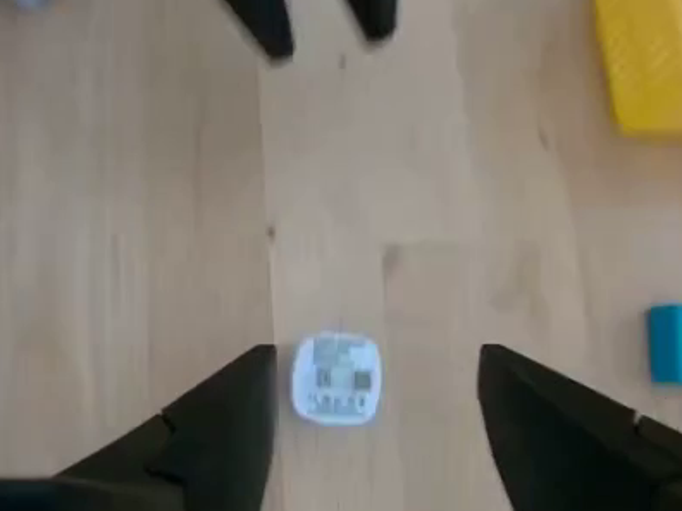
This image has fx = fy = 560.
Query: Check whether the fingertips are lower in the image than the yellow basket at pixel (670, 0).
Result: Yes.
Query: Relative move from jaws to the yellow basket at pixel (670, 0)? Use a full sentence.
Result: The displacement from the fingertips to the yellow basket at pixel (670, 0) in the end-effector frame is 12.6 centimetres right, 7.9 centimetres up and 14.7 centimetres forward.
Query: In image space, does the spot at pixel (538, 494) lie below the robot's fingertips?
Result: Yes.
